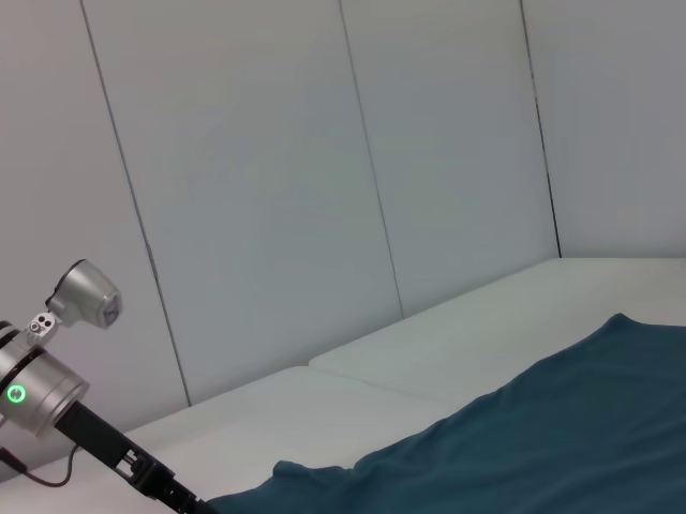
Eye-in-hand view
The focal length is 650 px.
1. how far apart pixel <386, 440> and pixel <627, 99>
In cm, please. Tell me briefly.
Straight-line distance, pixel <386, 440> to pixel <627, 99>: 77.4 centimetres.
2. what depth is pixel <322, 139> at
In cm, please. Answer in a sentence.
The estimated depth of pixel <322, 139> from the camera is 103.2 centimetres.
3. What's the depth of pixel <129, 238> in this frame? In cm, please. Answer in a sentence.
Pixel <129, 238> is at a depth of 88.6 centimetres.
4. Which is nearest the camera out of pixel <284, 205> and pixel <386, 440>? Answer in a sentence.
Of pixel <284, 205> and pixel <386, 440>, the shallower in depth is pixel <386, 440>.
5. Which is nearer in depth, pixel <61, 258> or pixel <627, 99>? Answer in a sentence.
In the comparison between pixel <61, 258> and pixel <627, 99>, the closer to the camera is pixel <61, 258>.
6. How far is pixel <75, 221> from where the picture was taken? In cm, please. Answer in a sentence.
The distance between the lens and pixel <75, 221> is 85.1 centimetres.
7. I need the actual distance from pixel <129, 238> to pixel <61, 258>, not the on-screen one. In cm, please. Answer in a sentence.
The actual distance between pixel <129, 238> and pixel <61, 258> is close to 8.8 centimetres.
